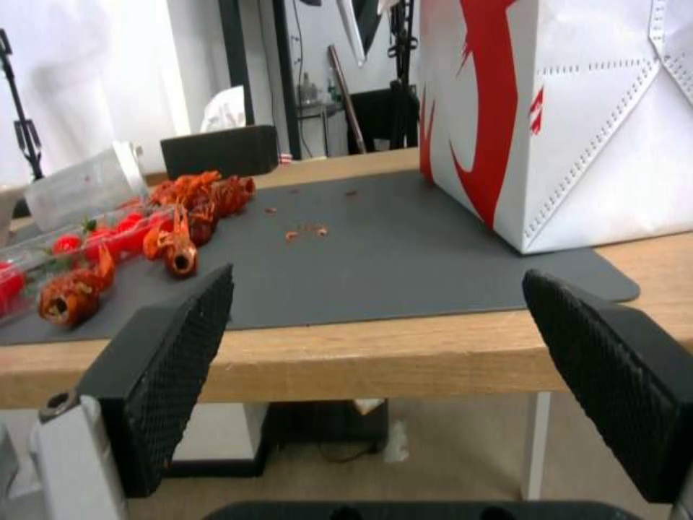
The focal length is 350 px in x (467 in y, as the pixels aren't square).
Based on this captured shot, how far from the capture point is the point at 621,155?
0.793 feet

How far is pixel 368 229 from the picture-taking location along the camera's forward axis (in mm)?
355

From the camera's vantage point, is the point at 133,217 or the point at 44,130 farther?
the point at 44,130

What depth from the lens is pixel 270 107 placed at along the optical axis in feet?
4.199

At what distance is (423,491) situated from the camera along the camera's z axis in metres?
1.023

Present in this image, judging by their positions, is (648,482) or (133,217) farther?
(133,217)

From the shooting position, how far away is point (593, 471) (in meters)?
1.006

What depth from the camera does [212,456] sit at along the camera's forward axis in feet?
3.831

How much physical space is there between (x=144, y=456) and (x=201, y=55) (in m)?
1.017

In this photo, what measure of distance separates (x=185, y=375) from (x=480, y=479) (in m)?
1.125

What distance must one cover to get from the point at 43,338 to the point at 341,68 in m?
2.732

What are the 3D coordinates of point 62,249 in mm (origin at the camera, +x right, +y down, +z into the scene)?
(-294, -11, 351)

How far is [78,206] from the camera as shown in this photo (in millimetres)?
553

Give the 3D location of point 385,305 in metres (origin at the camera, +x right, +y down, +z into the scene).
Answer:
(0.022, 0.020, 0.227)

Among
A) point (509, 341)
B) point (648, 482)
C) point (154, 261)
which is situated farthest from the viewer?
point (154, 261)

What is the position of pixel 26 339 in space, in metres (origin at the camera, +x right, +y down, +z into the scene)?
(-0.241, 0.041, 0.257)

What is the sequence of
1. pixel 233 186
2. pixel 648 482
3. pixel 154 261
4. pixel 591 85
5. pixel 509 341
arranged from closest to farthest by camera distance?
pixel 648 482 < pixel 509 341 < pixel 591 85 < pixel 154 261 < pixel 233 186

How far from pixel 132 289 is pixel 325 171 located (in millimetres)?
427

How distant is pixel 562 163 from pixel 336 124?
2.173 m

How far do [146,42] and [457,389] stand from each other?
3.044 feet

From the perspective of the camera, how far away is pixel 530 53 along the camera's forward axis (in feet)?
0.741

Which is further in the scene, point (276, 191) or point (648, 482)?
point (276, 191)

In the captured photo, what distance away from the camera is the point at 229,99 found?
2.504ft
